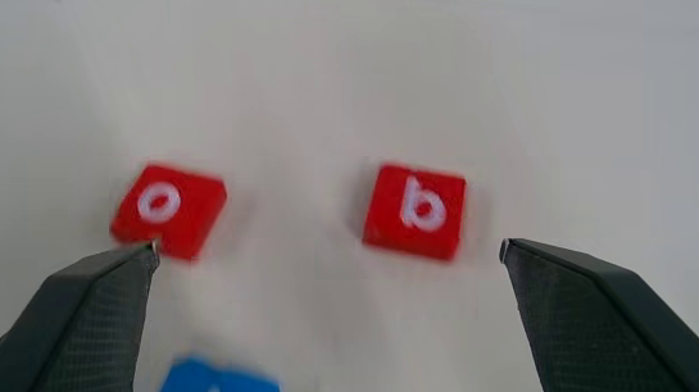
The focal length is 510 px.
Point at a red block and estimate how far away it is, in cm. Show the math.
Location: (173, 205)
Edge pixels: (126, 197), (213, 223)
Span in the image = √((213 − 126)² + (223 − 197)²) = 91 px
Physical span ≈ 3.0 cm
Distance from the camera = focal length × physical span / span in the image = 510 × 3.0 / 91 = 16.8 cm
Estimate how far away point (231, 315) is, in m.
0.154
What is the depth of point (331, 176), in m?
0.180
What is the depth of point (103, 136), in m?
0.197
